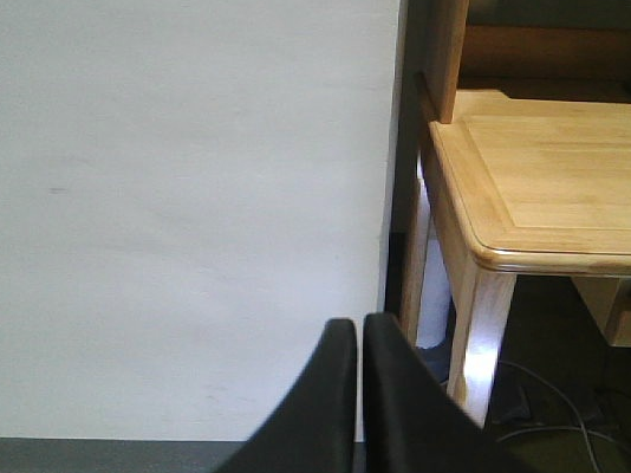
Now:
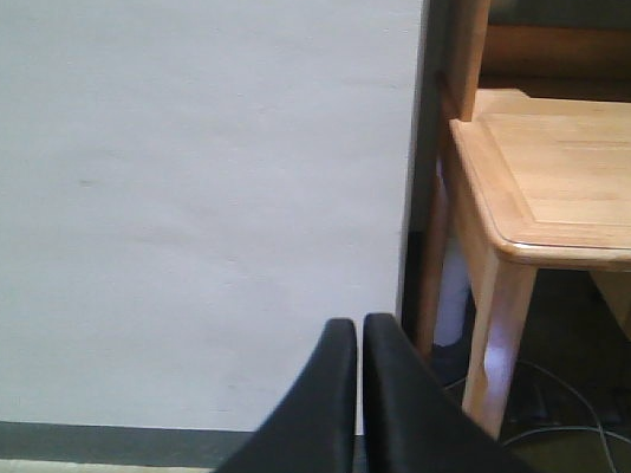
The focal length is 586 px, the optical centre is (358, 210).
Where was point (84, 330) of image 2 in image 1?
[56, 341]
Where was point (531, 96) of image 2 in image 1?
[511, 97]
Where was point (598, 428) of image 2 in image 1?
[581, 428]
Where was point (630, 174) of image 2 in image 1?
[610, 176]
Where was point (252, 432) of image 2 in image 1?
[235, 440]
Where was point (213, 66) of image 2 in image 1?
[185, 69]
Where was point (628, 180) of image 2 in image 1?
[608, 182]
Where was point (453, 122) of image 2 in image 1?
[432, 124]
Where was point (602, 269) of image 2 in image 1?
[582, 274]
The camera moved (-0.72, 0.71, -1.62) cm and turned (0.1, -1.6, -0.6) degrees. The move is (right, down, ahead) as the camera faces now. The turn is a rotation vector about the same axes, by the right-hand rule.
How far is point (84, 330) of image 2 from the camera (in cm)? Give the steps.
Match in image 1: (56, 341)
Lens distortion: small
Without the rotation = (56, 341) rotated by (-0.1, 1.6, 0.6) degrees = (75, 337)
Shift in x = 75 - 84 = -9 px, too small to triangulate
Estimated depth ≈ 96.9 cm
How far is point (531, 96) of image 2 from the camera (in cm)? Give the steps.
Match in image 1: (511, 97)
Lens distortion: small
Without the rotation = (511, 97) rotated by (-0.1, 1.6, 0.6) degrees = (530, 99)
Shift in y = 99 - 96 = 3 px, too small to triangulate
Estimated depth ≈ 88.4 cm
